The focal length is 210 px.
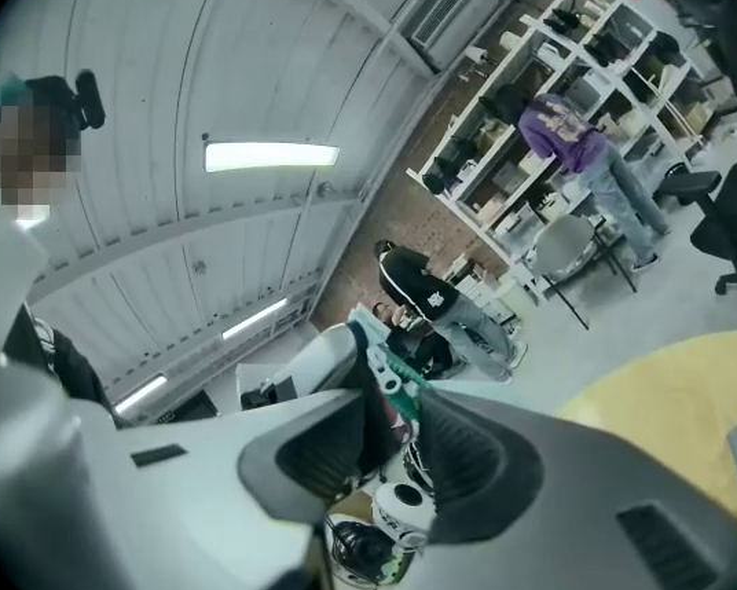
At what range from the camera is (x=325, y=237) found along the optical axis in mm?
3834

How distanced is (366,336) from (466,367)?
256.2 centimetres

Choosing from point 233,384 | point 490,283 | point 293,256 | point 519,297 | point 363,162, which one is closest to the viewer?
point 519,297

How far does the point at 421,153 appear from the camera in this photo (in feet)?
7.832

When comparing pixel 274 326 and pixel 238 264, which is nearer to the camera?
pixel 238 264

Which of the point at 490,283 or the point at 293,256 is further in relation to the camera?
the point at 293,256

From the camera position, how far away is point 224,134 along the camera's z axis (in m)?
1.221

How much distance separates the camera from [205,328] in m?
2.916

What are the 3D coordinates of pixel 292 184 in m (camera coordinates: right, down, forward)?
(-0.932, -1.307, 2.245)

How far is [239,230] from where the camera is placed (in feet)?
7.107

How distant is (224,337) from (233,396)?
2130 millimetres

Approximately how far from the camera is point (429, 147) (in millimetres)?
2295

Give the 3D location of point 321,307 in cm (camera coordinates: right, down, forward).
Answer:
(-119.8, 31.5, 519.2)

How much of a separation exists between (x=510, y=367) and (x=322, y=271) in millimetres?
4012

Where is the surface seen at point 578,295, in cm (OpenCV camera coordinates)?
(184.4, 1.9, 132.3)

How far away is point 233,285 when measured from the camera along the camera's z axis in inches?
109.58

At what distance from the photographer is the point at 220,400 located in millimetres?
3858

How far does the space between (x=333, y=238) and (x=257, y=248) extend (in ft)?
5.308

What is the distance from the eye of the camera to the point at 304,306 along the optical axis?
5239mm

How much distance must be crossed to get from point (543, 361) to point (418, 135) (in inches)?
116.29

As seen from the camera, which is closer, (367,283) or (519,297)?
(519,297)

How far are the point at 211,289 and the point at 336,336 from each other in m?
3.157

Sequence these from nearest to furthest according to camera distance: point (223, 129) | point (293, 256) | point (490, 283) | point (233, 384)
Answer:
1. point (223, 129)
2. point (490, 283)
3. point (293, 256)
4. point (233, 384)
